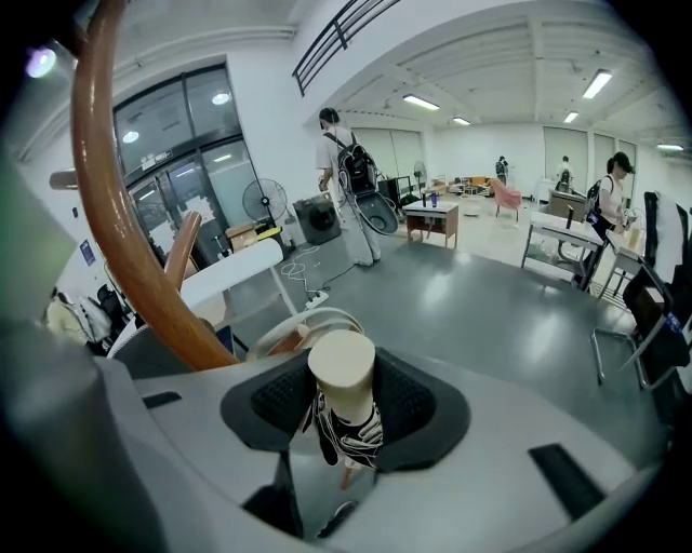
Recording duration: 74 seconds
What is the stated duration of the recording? The stated duration of the recording is 74 seconds.
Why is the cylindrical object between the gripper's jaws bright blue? The cylindrical object between the gripper's jaws is not bright blue but cream-coloured.
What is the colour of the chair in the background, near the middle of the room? The chair in the background is pink.
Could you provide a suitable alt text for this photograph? A wide-angle view from a gripper shows a spacious indoor workspace with desks and several people.
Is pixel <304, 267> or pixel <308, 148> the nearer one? Pixel <304, 267>.
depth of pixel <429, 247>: About 1.89 meters.
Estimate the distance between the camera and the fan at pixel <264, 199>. About 2.64 meters.
